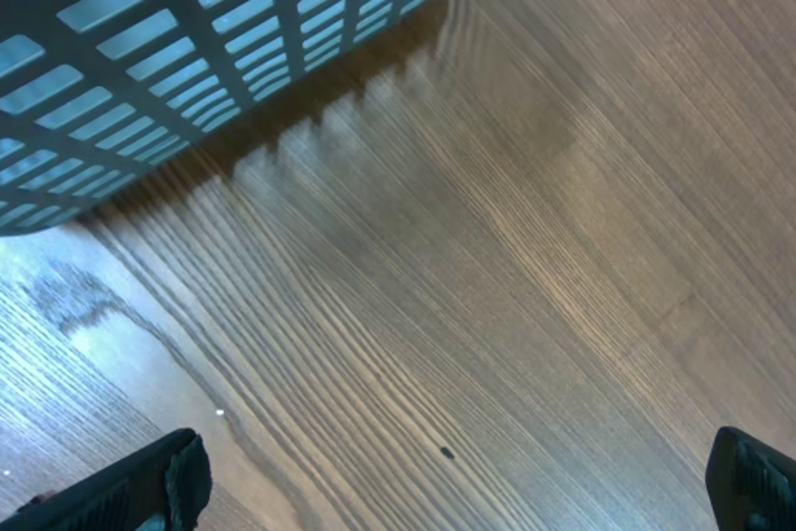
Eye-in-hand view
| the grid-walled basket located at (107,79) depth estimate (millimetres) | 180 |
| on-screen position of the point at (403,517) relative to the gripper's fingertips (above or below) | below |
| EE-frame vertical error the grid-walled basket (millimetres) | up: 58 |
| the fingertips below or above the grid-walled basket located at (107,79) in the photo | below |
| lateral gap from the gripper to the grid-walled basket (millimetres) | left: 127 |
